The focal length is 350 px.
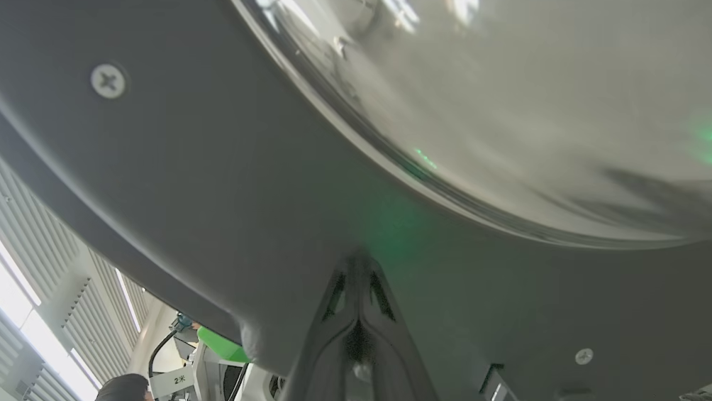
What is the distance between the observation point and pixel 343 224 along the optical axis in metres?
0.103

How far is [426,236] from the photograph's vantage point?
0.107 metres

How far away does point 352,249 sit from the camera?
0.105 meters

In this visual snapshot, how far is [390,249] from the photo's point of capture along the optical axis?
0.350 ft
